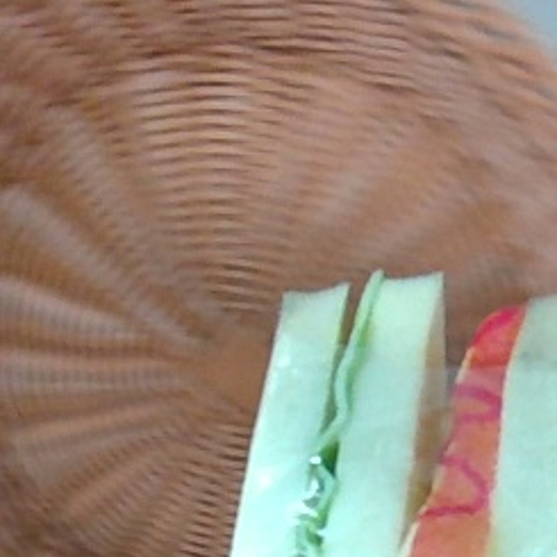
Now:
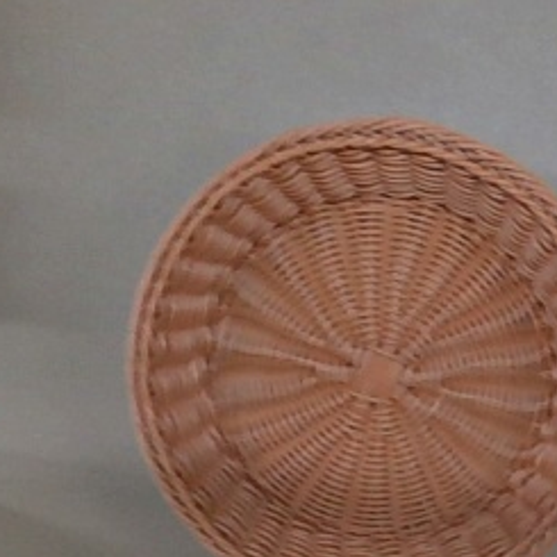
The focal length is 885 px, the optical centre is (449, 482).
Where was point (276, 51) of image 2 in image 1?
out of view
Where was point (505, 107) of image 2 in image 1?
out of view
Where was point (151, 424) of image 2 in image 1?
out of view
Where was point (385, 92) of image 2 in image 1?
out of view
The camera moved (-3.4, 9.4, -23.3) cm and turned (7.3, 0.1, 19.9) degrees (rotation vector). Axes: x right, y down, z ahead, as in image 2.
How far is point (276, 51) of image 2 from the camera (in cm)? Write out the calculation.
Same point in image 1: out of view, so can't triangulate
Depth ≈ 53.3 cm
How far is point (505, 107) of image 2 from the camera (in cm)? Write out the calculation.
Same point in image 1: out of view, so can't triangulate
Depth ≈ 54.1 cm
